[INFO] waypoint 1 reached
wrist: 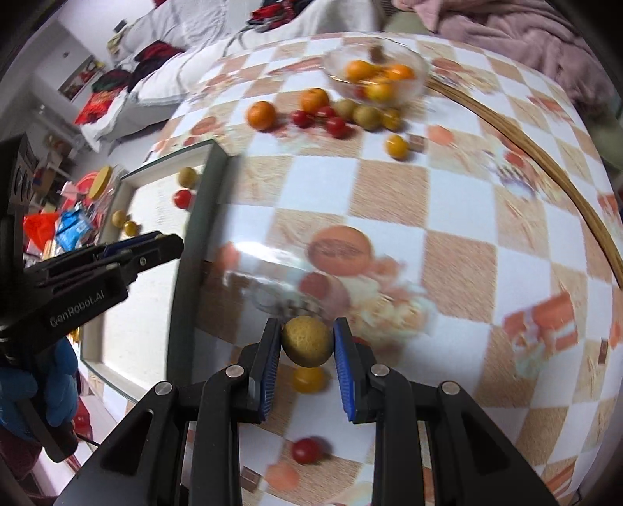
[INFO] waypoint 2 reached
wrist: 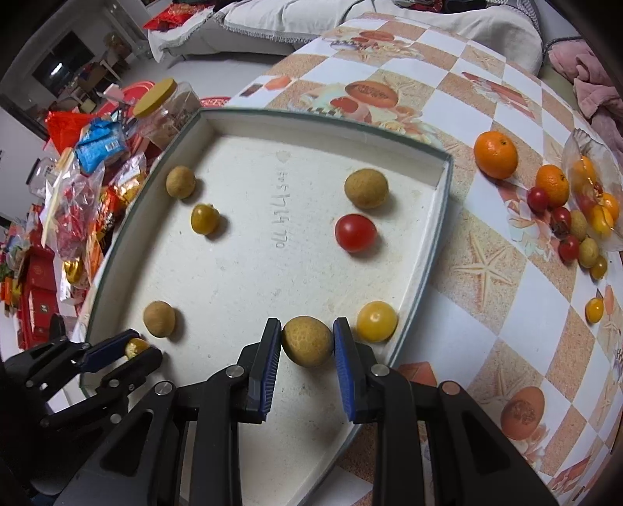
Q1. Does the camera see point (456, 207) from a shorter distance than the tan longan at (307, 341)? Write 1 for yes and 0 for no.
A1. 0

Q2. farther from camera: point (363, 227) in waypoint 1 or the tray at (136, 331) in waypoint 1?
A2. the tray at (136, 331) in waypoint 1

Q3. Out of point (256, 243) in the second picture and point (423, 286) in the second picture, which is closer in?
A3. point (423, 286) in the second picture

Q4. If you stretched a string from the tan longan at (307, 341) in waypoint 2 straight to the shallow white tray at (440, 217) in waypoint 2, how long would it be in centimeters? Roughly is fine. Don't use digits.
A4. nine centimetres

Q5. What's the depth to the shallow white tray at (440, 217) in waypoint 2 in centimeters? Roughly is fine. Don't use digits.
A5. eleven centimetres

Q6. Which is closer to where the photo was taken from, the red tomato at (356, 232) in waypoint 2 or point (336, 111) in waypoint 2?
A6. the red tomato at (356, 232) in waypoint 2

